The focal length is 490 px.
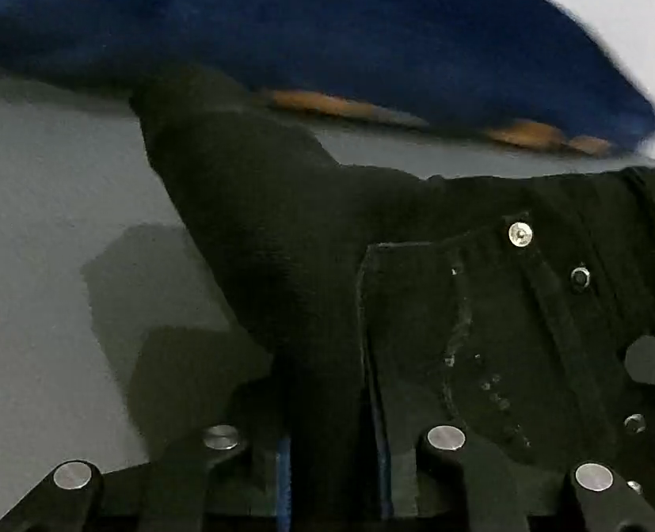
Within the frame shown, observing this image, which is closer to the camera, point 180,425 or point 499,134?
point 180,425

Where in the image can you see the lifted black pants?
[487,282]

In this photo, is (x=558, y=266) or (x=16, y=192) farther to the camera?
(x=16, y=192)

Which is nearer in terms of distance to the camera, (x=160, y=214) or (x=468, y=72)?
(x=160, y=214)

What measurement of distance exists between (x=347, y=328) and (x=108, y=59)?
0.207 metres

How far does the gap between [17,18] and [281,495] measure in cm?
25.2

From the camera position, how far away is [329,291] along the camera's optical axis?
0.113 meters

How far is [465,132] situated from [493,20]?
88 mm

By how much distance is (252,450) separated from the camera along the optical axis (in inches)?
3.09

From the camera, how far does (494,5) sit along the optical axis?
11.70 inches

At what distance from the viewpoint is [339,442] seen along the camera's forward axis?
96mm

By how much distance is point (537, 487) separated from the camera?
0.231 ft

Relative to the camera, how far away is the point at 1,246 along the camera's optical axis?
7.40 inches

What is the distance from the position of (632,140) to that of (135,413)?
0.510 meters

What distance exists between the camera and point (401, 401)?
0.298 feet

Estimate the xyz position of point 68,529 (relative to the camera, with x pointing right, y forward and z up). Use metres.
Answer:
(-0.038, 0.057, -0.040)

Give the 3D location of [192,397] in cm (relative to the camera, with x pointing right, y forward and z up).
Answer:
(-5.4, 18.6, -5.4)

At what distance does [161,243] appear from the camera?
0.223 metres
